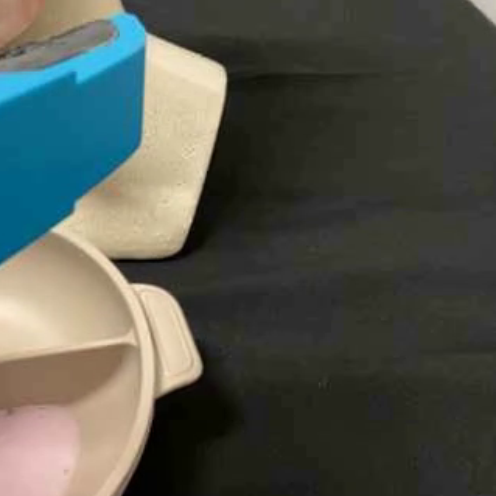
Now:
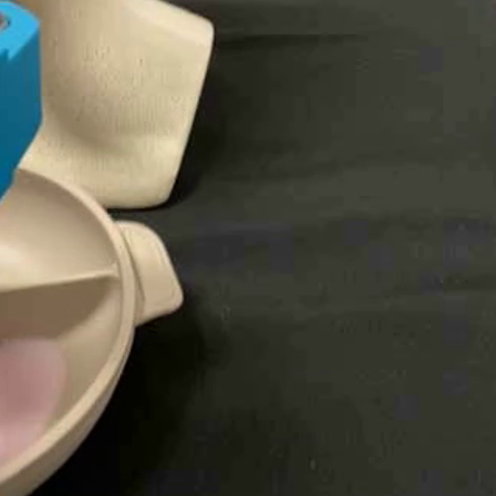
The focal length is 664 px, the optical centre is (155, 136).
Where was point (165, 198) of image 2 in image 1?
[177, 249]
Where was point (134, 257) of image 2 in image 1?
[152, 323]
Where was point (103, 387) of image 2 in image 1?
[125, 472]
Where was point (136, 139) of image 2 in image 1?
[148, 189]
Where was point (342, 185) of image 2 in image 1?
[358, 235]
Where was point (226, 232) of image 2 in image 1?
[241, 286]
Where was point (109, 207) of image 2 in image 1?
[119, 260]
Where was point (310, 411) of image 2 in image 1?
[333, 484]
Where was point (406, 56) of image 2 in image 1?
[417, 97]
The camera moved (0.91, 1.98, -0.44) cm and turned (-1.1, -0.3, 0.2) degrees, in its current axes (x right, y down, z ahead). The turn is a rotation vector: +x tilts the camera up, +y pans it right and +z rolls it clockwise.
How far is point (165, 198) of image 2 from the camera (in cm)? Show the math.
In image 1: (177, 249)
Lens distortion: small
Without the rotation = (177, 249) rotated by (1.1, 0.3, -0.2) degrees = (181, 236)
Disparity in y = 236 - 198 = 38 px
Pixels from centre = 236 - 136 = 100 px
Depth = (focal length × move down - pixels from centre × move ahead) / disparity = (664 × 1.98 - 100 × (-0.44)) / 38 = (1314.72 - (-44)) / 38 = 1358.72 / 38 = 35.8 cm
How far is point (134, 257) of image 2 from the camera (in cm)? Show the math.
In image 1: (152, 323)
Lens distortion: small
Without the rotation = (152, 323) rotated by (1.1, 0.3, -0.2) degrees = (156, 309)
Disparity in y = 309 - 257 = 52 px
Pixels from centre = 309 - 136 = 173 px
Depth = (focal length × move down - pixels from centre × move ahead) / disparity = (664 × 1.98 - 173 × (-0.44)) / 52 = (1314.72 - (-76.12)) / 52 = 1390.84 / 52 = 26.7 cm
